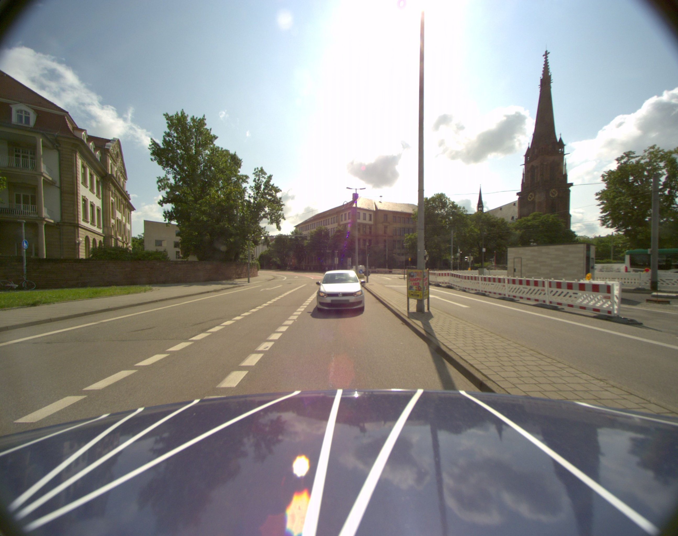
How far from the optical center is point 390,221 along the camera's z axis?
77.3 metres

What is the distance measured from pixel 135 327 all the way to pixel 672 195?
6654 centimetres

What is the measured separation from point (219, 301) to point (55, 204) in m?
28.5

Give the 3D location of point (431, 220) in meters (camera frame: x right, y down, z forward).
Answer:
(22.83, -12.53, 59.64)

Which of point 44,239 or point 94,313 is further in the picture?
point 44,239

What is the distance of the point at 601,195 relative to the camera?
1645 inches

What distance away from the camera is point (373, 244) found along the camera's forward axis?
76893 mm

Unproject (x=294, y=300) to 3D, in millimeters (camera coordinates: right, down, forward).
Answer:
(-2368, 1551, 12230)

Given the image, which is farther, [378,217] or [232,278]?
[378,217]

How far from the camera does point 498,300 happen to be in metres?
11.6

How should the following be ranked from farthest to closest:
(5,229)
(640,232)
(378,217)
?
(378,217) → (640,232) → (5,229)

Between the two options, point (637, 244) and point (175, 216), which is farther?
point (637, 244)

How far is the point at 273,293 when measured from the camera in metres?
15.7

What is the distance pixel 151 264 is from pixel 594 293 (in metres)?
29.0

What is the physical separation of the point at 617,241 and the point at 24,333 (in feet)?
220

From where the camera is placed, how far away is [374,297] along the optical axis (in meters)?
12.0

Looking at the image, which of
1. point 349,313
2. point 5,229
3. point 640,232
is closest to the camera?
point 349,313

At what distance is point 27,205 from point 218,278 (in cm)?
2300

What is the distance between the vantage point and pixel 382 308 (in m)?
9.34

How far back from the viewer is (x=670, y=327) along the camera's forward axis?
661cm

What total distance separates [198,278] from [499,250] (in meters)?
63.6

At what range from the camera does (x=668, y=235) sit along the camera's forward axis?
33423 mm

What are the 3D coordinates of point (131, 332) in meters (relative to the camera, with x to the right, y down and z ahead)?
(-5.80, 1.73, 6.63)
